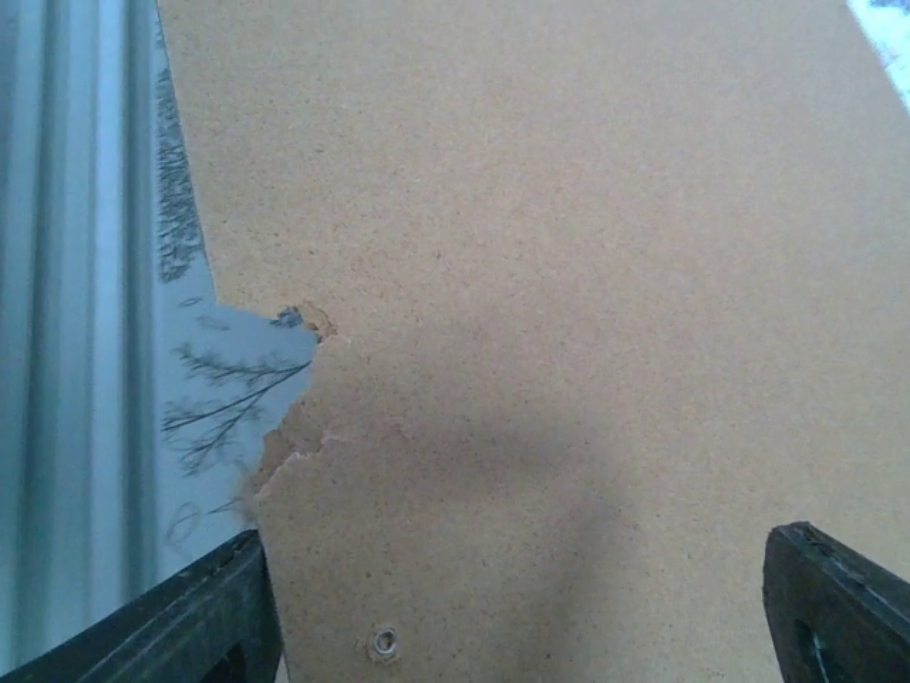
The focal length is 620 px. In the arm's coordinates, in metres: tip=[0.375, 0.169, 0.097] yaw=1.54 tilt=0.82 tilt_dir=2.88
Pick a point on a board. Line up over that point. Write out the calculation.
Board: at (593, 258)
Where the gripper would land: (480, 564)
Gap right in the picture: about 0.033 m
Gap up in the picture: about 0.083 m
Picture right, in the arm's axes = (cos(yaw), sin(yaw)) = (cos(1.54), sin(1.54)) = (0.031, 1.000)
Picture up, in the arm's axes = (-sin(yaw), cos(yaw)) = (-1.000, 0.031)
Move = gap right * picture right + gap up * picture up = 0.033 * (0.031, 1.000) + 0.083 * (-1.000, 0.031) = (-0.082, 0.036) m
Target = tip + move = (0.375, 0.169) + (-0.082, 0.036) = (0.293, 0.205) m
Distance to move = sqrt((-0.082)^2 + 0.036^2) = 0.090 m
Lined up to begin with (within 0.02 m)? 0.090 >= 0.02, so no
